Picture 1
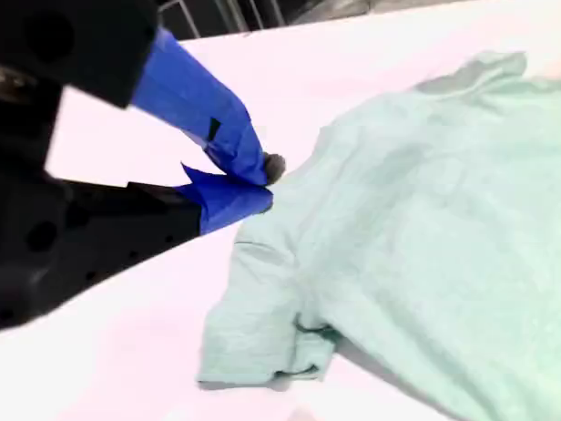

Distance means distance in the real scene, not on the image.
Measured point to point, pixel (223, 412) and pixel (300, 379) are 4 centimetres apart.
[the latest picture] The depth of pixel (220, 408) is 18 centimetres.
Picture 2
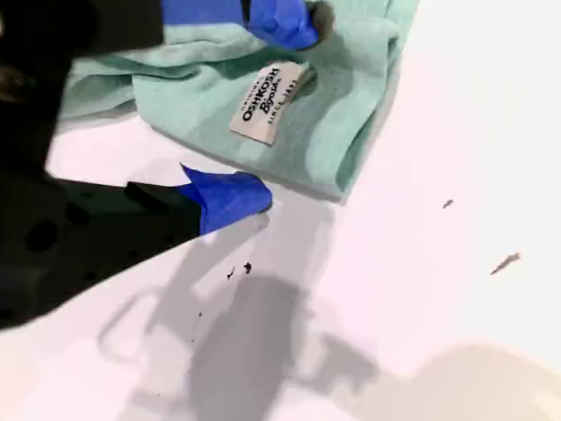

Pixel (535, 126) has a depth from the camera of 9 centimetres.
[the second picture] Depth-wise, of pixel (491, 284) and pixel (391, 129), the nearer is pixel (491, 284).
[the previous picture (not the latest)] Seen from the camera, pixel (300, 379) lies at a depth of 18 centimetres.
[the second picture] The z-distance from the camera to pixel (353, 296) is 11 centimetres.
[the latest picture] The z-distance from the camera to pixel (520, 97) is 10 centimetres.
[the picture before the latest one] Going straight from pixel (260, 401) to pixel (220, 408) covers 2 centimetres.
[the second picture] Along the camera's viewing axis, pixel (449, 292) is 9 centimetres out.
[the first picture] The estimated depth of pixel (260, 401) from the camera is 18 centimetres.
